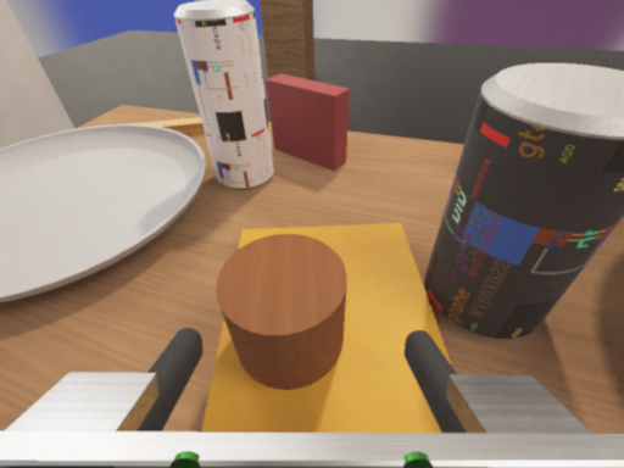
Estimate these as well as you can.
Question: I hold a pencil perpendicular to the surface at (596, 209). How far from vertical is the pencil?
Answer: 90 degrees.

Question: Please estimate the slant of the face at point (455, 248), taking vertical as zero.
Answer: 0 degrees.

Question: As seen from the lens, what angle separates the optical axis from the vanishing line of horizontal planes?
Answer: 42 degrees.

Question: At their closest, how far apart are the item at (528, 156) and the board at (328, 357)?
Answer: 4 mm.

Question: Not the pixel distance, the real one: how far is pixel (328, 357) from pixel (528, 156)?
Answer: 110 mm.

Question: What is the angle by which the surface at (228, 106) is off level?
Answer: 90 degrees.

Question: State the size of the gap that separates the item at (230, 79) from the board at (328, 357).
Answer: 65 mm.

